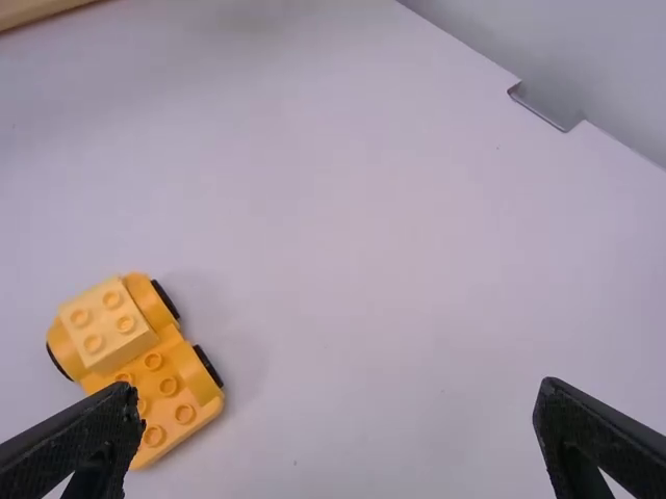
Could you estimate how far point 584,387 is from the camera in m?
0.235

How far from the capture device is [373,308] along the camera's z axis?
0.251 metres

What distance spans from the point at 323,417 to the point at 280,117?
231 millimetres

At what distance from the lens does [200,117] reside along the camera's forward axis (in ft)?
1.062

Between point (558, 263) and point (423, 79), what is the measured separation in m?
0.202

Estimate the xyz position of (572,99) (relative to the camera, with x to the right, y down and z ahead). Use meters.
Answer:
(0.222, -0.145, 0.377)

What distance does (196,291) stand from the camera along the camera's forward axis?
24.9 centimetres

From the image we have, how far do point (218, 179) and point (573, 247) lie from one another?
0.844 ft

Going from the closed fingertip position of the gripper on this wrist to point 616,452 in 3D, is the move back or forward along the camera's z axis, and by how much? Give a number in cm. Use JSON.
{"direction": "back", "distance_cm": 2.7}

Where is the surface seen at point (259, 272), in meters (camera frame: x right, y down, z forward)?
(-0.047, 0.012, 0.258)

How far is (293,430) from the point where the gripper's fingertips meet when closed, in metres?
0.133

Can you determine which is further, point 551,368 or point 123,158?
point 123,158

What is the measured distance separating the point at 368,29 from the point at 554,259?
0.930 feet

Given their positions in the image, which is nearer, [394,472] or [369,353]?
[394,472]

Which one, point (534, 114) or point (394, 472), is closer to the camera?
point (394, 472)

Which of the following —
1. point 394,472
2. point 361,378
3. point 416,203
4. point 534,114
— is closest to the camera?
point 394,472

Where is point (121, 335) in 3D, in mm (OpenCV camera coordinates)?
(-102, 39, 193)

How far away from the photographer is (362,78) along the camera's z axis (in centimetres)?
36.3

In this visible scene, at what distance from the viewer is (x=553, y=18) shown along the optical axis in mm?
352

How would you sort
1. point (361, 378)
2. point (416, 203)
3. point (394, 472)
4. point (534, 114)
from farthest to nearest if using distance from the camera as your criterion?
point (534, 114) → point (416, 203) → point (361, 378) → point (394, 472)

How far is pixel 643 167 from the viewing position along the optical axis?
0.331 m

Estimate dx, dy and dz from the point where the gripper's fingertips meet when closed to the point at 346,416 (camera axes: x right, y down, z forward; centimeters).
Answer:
(0.6, 5.2, 12.3)

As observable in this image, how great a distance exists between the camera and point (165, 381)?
0.200 meters

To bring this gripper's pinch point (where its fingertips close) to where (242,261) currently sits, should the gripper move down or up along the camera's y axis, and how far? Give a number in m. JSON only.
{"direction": "up", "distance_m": 0.030}

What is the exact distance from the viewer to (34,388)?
21.5cm

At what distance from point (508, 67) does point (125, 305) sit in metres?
0.406

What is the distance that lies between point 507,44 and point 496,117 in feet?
0.337
